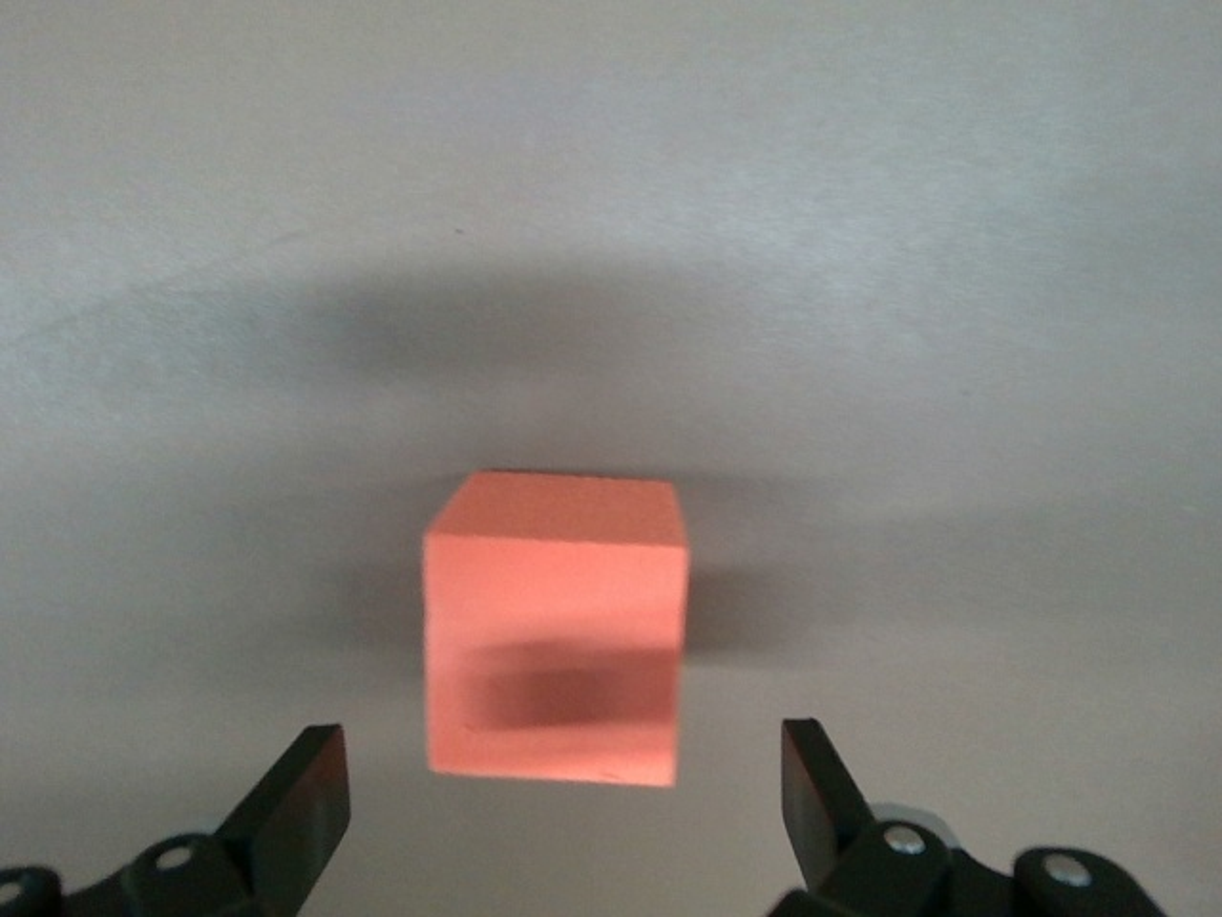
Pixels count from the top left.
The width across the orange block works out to 6.1 cm.
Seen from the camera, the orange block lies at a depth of 17.1 cm.
